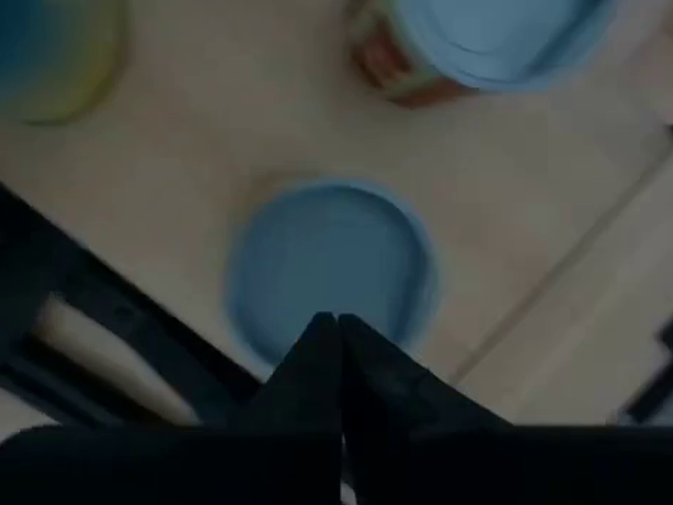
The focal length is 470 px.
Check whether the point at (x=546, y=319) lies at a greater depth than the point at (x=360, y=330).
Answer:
yes
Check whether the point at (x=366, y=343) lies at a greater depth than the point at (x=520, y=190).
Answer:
no
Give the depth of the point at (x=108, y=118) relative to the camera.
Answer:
approximately 0.187 m
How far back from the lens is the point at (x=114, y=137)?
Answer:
approximately 0.189 m
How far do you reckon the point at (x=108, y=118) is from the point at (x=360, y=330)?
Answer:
approximately 0.155 m
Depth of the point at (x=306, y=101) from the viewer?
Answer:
approximately 0.197 m
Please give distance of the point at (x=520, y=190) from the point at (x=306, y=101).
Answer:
approximately 0.125 m
